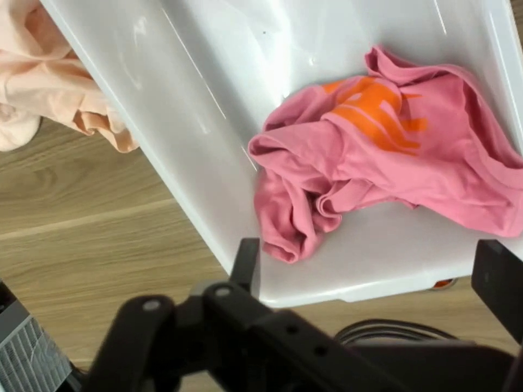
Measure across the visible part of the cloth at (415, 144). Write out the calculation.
Physical span: about 18.3 cm
Endpoints: (258, 163), (504, 134)
Apparent span = sqrt((504 - 258)^2 + (163 - 134)^2) = 248 px
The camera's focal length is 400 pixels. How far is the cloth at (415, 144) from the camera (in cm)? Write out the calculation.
Depth = focal length * physical span / apparent span = 400 * 18.3 / 248 = 29.5 cm
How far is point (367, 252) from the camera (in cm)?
36.1
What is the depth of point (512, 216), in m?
0.27
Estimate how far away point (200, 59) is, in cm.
36.8
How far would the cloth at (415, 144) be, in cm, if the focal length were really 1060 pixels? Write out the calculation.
Depth = focal length * physical span / apparent span = 1060 * 18.3 / 248 = 78.2 cm
